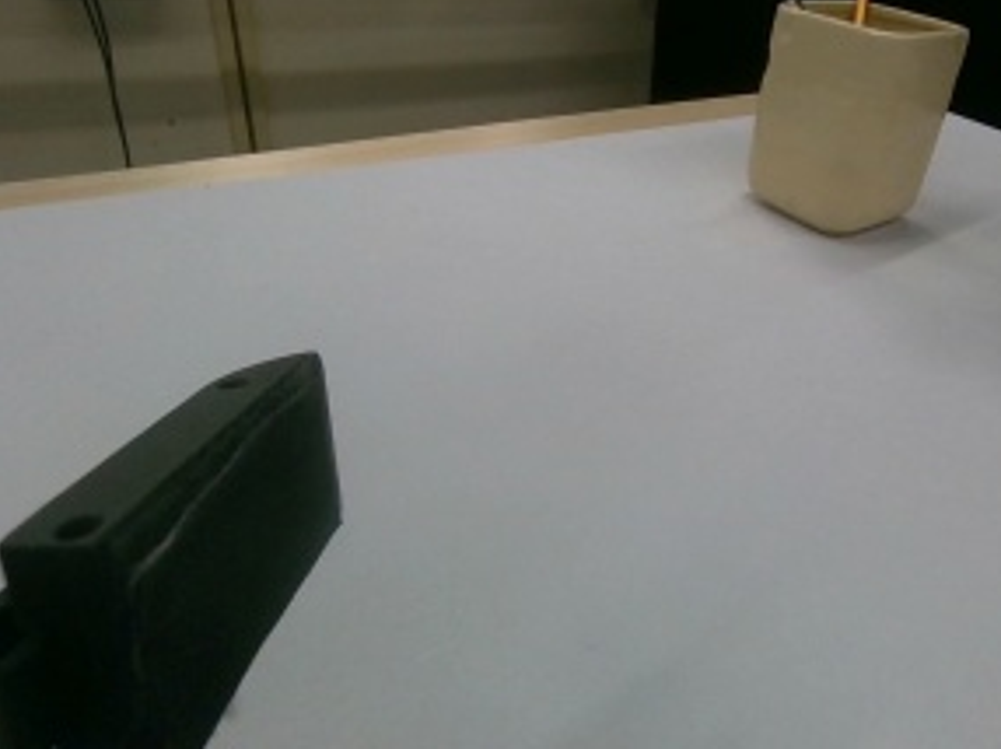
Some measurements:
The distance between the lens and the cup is 38.4 cm.
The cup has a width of 9.6 cm.
